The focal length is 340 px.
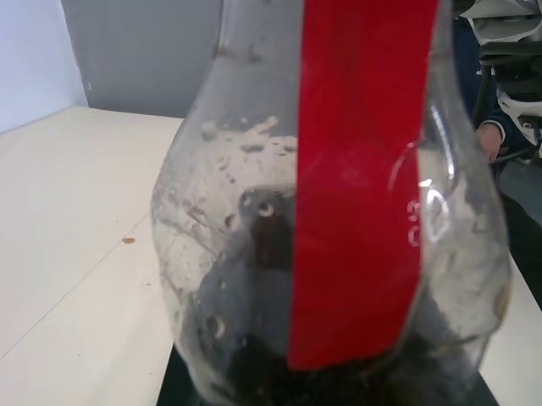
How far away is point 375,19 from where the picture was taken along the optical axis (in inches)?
4.53

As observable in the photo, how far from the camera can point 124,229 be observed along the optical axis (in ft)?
1.30

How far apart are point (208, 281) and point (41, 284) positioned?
0.28 m

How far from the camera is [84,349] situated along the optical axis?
10.40 inches

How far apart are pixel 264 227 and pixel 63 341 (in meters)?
0.25

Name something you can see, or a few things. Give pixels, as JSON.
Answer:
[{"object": "red label", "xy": [361, 178]}]

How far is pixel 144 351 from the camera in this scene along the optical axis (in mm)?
265

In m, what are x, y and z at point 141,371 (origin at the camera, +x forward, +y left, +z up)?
(0.250, 0.097, -0.126)

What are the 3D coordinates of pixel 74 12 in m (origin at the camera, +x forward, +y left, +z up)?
(0.776, 0.459, 0.452)

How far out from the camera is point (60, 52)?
31.41 inches

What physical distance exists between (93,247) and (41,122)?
492 mm

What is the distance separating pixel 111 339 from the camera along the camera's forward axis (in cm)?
27.3

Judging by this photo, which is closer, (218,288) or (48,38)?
(218,288)

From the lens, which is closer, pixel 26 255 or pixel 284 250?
pixel 284 250

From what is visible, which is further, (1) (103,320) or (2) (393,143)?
(1) (103,320)

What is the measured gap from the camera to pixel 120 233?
0.39 meters

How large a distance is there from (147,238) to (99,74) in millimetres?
674

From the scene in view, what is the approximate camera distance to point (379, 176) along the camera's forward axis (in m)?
0.12
